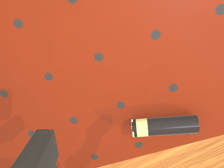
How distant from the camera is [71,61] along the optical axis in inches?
8.11

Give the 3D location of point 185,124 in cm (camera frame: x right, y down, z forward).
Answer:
(7.1, 3.9, 20.7)

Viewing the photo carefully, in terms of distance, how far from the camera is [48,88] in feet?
0.72

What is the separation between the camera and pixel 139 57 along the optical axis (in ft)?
0.66

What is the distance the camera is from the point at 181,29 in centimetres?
18.7

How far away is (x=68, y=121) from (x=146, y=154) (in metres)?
0.10

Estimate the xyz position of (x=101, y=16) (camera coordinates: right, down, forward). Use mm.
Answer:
(-9, -58, 187)

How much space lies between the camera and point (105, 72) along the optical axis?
8.20 inches

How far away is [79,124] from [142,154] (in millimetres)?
80

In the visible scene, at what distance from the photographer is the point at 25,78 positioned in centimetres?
21.7

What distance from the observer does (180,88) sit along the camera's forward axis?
0.21 metres

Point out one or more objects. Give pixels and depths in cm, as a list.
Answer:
- battery (165, 126): 20.9 cm

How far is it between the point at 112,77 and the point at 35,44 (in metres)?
0.08

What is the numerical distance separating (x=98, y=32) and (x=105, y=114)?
86 mm

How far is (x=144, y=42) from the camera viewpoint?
194mm
